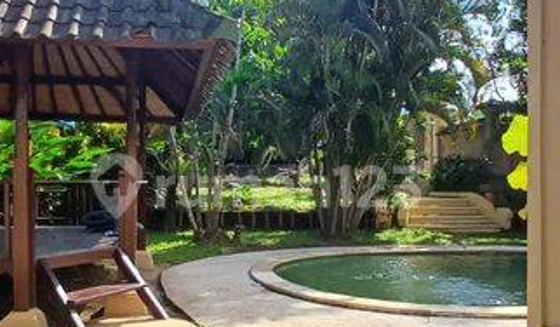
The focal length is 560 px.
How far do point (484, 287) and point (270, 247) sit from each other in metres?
5.33

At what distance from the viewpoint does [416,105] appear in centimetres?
1540

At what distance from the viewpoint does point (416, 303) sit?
24.1 ft

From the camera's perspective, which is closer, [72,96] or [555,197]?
[555,197]

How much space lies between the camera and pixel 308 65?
49.2ft

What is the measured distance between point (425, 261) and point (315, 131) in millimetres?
5225

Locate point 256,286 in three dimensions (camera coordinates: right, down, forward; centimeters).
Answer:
(-36, 181, 812)

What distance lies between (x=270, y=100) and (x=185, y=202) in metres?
3.71

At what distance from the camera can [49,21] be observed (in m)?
4.56

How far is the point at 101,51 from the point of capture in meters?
7.20

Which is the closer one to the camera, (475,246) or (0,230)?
(0,230)

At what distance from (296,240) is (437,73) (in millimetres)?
6293

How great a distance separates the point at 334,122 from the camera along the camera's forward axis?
50.9ft

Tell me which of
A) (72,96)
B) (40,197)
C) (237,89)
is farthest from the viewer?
(237,89)

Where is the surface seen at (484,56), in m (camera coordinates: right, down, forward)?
(7.18, -3.75, 20.26)

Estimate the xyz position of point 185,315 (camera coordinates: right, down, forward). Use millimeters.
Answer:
(-1117, 1780, 6395)

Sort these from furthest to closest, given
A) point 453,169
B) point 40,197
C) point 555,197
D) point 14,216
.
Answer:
point 453,169 → point 40,197 → point 14,216 → point 555,197

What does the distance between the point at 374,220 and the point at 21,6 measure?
1353cm

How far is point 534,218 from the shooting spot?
369 centimetres

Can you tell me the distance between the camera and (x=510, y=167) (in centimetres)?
2079

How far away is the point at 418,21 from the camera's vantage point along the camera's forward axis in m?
15.2

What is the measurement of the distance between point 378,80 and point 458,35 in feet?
10.1

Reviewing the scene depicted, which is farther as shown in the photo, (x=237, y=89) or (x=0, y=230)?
(x=237, y=89)
